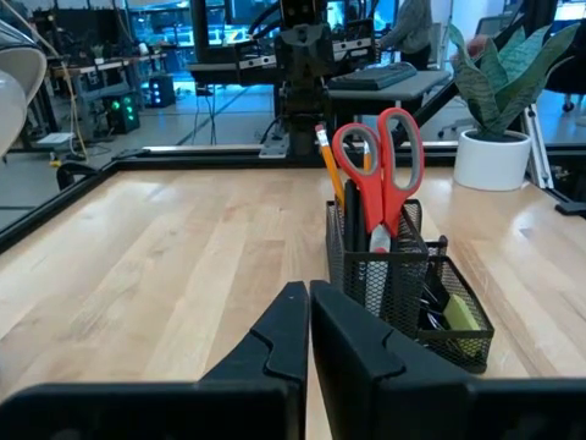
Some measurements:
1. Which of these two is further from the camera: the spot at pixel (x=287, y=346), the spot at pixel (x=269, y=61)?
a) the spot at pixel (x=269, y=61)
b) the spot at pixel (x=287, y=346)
a
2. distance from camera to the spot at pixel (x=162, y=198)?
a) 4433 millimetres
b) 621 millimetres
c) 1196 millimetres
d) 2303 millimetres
b
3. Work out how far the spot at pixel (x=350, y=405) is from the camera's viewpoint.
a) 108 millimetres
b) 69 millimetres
b
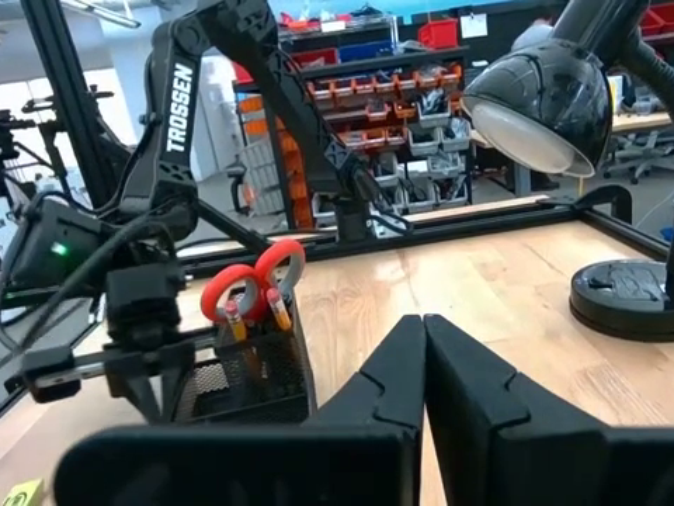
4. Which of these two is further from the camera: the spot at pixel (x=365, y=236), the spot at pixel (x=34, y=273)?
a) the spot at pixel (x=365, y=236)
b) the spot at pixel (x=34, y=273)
a
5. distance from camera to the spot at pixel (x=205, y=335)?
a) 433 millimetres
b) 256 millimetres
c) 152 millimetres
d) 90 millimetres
a
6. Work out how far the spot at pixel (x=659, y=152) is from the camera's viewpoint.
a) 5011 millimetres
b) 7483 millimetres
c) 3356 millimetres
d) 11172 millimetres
c
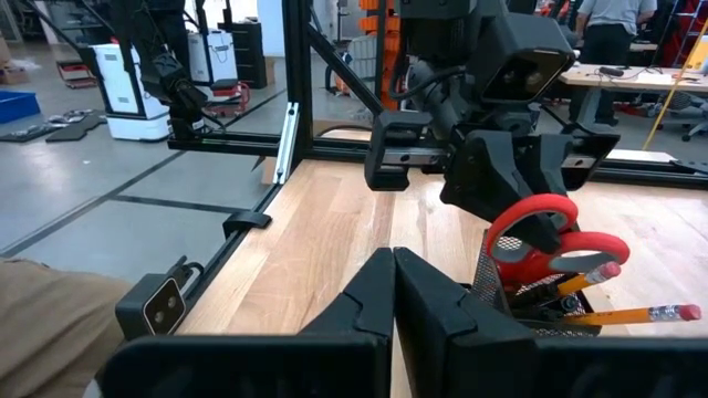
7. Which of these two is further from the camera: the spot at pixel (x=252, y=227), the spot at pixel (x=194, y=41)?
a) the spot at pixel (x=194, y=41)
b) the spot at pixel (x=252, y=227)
a
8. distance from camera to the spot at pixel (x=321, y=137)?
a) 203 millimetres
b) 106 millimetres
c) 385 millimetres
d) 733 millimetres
d
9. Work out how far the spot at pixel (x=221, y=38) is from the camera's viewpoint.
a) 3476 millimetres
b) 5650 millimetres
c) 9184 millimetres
a
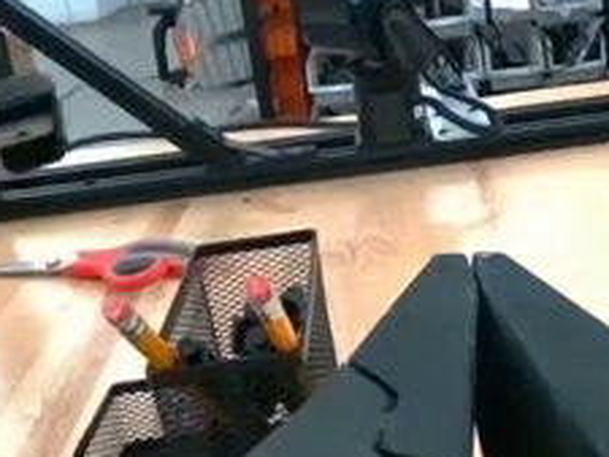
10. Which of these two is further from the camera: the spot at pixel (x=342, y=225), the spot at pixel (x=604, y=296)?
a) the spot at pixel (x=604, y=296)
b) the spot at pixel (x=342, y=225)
b
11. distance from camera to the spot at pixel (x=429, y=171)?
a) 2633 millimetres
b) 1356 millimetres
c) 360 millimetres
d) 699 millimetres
d
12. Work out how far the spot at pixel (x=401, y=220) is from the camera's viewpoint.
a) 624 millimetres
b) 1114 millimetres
a
